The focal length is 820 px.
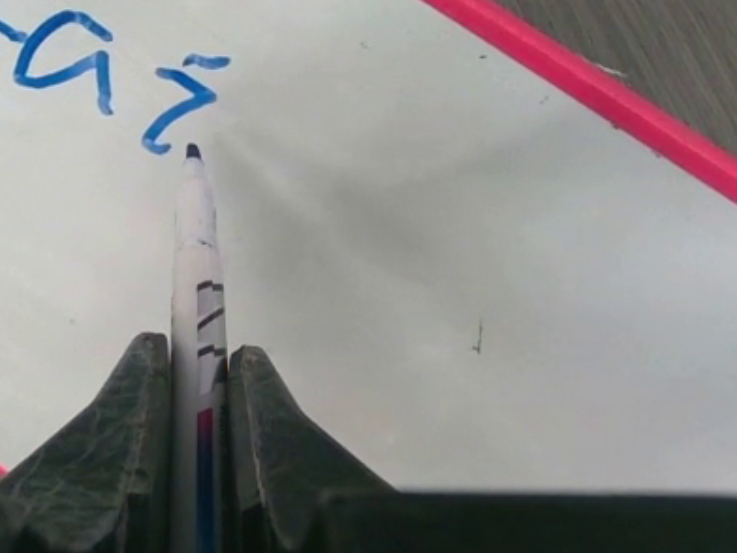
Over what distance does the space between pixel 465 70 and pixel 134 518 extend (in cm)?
11.7

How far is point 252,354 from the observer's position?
13.3cm

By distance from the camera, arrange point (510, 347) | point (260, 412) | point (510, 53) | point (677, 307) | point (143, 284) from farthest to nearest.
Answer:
point (143, 284) → point (510, 347) → point (677, 307) → point (510, 53) → point (260, 412)

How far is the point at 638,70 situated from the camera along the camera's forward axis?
414mm

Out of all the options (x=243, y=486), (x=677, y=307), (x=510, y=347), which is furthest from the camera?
(x=510, y=347)

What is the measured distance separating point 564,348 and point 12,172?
157 millimetres

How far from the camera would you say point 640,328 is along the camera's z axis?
191 millimetres

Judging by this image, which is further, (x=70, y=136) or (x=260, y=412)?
(x=70, y=136)

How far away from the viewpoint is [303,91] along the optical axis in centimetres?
17.7

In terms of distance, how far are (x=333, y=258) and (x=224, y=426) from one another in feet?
0.30

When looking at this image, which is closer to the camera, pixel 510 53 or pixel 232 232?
pixel 510 53

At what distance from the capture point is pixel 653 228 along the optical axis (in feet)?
0.57

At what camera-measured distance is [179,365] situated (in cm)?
13.1

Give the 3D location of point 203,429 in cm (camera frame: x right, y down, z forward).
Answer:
(-2.4, 2.2, 11.6)

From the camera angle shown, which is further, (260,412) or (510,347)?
(510,347)

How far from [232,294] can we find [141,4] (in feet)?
0.27

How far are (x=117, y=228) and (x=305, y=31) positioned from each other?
8.8cm

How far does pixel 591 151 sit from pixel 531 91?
0.055 feet

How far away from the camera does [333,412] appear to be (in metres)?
0.24

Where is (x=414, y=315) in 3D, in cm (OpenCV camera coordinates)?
(1.0, 1.0, 20.9)

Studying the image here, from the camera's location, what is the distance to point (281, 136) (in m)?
0.19

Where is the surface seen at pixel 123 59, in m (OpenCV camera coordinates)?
(-0.058, -0.052, 0.186)

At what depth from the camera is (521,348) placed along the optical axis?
0.20 metres
